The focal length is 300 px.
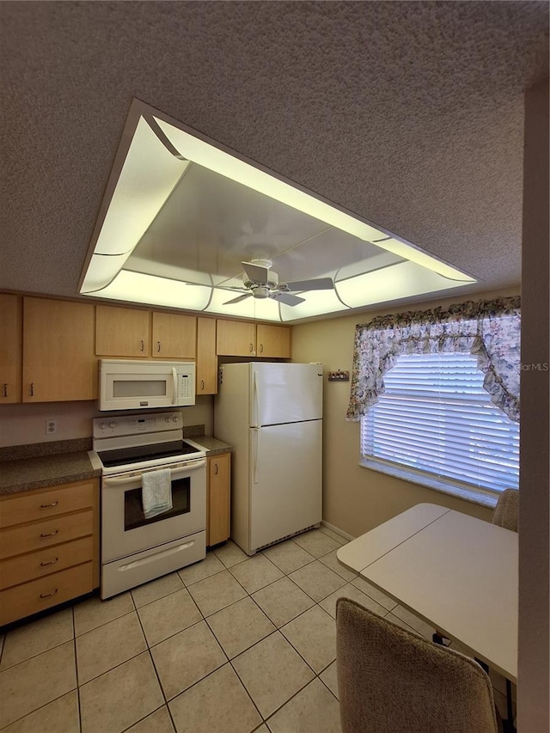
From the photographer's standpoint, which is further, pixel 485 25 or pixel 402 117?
pixel 402 117

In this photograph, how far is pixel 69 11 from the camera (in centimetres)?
45

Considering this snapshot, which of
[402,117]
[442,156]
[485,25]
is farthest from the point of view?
[442,156]

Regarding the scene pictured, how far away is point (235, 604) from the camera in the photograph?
212 centimetres

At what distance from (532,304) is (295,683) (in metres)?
2.14

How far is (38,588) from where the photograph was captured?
1.95m

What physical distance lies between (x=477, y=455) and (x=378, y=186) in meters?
2.04

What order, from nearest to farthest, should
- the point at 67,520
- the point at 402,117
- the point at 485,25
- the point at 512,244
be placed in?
1. the point at 485,25
2. the point at 402,117
3. the point at 512,244
4. the point at 67,520

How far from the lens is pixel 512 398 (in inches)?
74.2

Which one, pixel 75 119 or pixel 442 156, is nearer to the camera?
pixel 75 119

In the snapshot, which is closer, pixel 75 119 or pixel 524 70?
pixel 524 70

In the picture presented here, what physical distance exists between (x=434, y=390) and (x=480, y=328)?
0.57m

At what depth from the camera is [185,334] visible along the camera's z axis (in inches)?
113

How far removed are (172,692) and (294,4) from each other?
2.56m

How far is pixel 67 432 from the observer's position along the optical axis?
101 inches

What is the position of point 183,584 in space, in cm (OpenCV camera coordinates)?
(-72, 171, 232)

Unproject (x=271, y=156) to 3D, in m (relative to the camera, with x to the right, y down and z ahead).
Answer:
(-0.01, -0.57, 0.80)

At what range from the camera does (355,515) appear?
2912 millimetres

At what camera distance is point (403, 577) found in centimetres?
128

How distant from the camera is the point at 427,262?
1.76 m

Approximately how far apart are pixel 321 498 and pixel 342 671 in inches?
92.1

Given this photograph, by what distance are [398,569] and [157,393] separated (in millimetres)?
2191

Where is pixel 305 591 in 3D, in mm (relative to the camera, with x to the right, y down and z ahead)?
(233, 1716, 2256)
